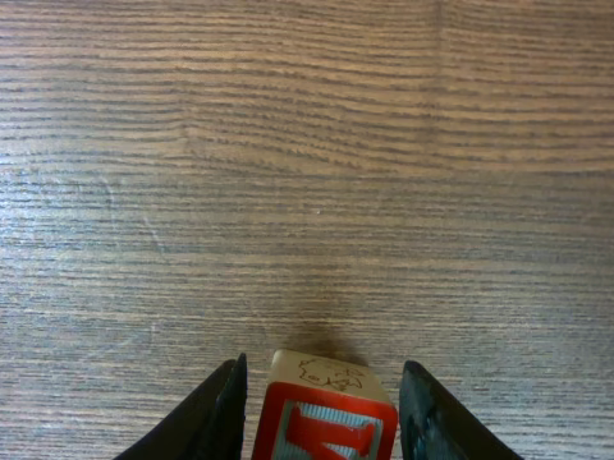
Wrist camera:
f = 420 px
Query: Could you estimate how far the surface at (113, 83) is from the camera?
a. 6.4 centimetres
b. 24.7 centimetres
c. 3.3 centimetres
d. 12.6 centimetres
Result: d.
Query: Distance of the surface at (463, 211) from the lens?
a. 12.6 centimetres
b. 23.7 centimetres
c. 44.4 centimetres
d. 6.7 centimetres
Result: a.
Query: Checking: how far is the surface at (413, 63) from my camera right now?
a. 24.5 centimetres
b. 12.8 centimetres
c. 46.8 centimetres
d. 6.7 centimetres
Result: b.
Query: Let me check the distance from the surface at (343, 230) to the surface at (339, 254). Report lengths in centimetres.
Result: 0.7 centimetres.
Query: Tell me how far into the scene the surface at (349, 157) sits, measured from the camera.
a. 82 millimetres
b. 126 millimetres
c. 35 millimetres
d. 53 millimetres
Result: b.
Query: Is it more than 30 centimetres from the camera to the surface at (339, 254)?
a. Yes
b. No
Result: b.
